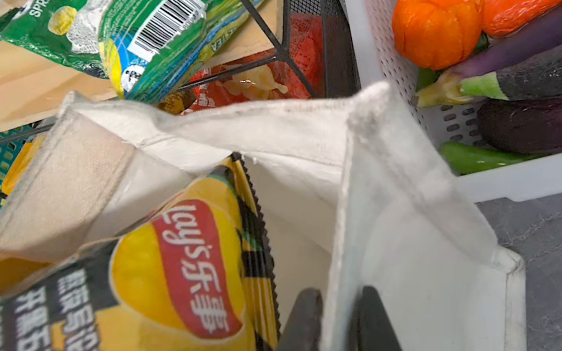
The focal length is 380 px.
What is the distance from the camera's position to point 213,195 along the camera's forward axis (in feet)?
0.389

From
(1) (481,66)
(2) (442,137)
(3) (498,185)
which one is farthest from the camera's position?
(2) (442,137)

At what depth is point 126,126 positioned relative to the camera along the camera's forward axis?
0.170m

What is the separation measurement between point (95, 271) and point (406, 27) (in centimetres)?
23.9

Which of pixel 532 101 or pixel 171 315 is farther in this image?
pixel 532 101

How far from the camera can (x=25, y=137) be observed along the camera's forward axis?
10.96 inches

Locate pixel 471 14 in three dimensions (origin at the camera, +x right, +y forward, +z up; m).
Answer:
(0.136, 0.237, 0.107)

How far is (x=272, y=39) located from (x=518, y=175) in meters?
0.140

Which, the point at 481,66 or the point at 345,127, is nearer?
the point at 345,127

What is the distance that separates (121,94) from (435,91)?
20.8cm

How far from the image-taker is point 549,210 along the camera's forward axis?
0.248m

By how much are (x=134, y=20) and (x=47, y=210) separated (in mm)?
80

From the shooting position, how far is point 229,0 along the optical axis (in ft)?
0.571

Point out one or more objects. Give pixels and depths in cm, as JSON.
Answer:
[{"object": "yellow-and-black snack packet", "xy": [161, 303], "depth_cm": 9.8}, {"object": "green packet", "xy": [138, 14], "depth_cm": 17.1}]

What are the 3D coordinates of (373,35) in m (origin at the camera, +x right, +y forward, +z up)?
(0.065, 0.245, 0.092)

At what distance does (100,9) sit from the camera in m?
0.184

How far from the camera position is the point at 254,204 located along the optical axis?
0.130 metres

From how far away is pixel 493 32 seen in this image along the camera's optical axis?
26.5 cm
